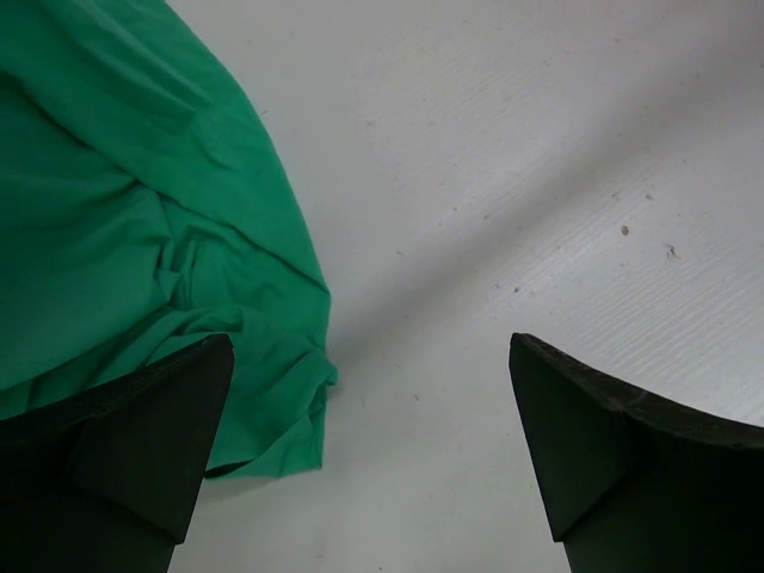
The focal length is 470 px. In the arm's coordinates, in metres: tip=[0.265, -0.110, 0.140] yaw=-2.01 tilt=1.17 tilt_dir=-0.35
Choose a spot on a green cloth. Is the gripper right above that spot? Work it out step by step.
Green cloth: pixel (131, 228)
Going straight down, the gripper lands at: (421, 379)
Offset right in the image ~ -0.173 m
Offset up in the image ~ 0.093 m
Image right, in the arm's axes = (cos(yaw), sin(yaw)) = (cos(-2.01), sin(-2.01)) = (-0.425, -0.905)
Image up, in the arm's axes = (-sin(yaw), cos(yaw)) = (0.905, -0.425)
Move = offset right * image right + offset up * image up = -0.173 * (-0.425, -0.905) + 0.093 * (0.905, -0.425) = (0.158, 0.117) m
Goal = tip + move = (0.265, -0.110) + (0.158, 0.117) = (0.423, 0.007) m
Distance to move = sqrt(0.158**2 + 0.117**2) = 0.197 m
Lined up (within 0.02 m)? 0.197 >= 0.02, so no
